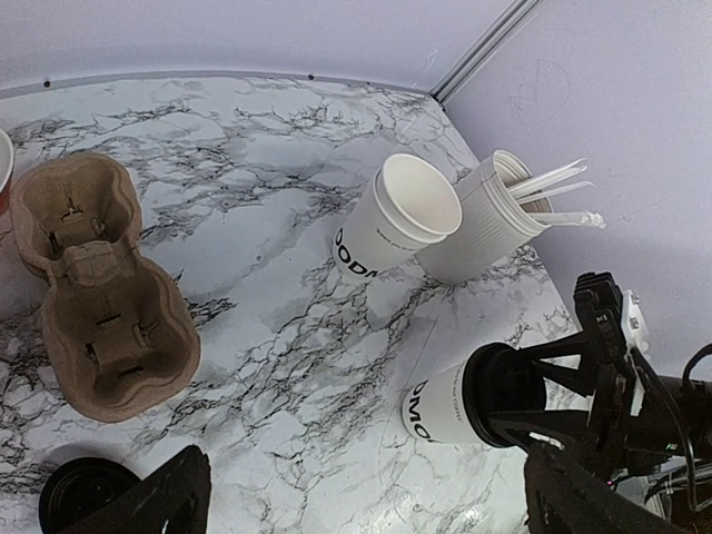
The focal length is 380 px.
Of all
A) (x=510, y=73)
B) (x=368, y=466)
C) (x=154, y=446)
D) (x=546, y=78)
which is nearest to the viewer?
(x=154, y=446)

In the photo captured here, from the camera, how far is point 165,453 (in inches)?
9.32

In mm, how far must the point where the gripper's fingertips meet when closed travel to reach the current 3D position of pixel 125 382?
207

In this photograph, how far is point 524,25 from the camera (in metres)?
0.603

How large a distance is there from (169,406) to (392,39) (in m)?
0.640

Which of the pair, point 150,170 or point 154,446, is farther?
point 150,170

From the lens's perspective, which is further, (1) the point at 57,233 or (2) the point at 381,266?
(2) the point at 381,266

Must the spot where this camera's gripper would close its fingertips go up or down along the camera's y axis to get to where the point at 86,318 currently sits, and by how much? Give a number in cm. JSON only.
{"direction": "up", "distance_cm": 2.0}

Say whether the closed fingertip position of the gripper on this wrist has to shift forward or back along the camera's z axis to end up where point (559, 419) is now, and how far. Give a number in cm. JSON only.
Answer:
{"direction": "forward", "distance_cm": 11.5}

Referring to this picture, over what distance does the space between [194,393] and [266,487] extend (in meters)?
0.096

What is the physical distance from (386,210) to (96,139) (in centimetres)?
31.5

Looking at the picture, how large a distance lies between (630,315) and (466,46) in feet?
2.300

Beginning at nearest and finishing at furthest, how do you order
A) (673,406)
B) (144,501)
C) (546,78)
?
(144,501), (673,406), (546,78)

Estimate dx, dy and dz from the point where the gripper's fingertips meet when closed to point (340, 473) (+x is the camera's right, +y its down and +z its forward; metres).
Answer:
(-0.020, 0.123, 0.207)

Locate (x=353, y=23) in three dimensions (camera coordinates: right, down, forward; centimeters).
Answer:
(-1.5, -39.5, 50.4)

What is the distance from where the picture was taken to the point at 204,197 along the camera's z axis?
35.4 centimetres

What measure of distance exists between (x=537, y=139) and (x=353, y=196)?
447 mm

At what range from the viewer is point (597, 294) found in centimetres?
18.8

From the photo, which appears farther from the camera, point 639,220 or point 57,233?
point 639,220

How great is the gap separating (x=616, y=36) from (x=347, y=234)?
627 mm

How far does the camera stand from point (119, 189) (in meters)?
0.254

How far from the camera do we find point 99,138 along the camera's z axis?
0.314m

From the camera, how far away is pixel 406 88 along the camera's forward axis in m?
0.721

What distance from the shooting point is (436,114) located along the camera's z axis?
70.2 cm

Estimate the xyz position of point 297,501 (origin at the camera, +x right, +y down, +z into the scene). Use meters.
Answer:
(-0.054, 0.188, 0.270)

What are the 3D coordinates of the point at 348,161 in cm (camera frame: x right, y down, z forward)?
(-1.9, -15.1, 49.2)

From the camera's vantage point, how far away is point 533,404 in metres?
0.275
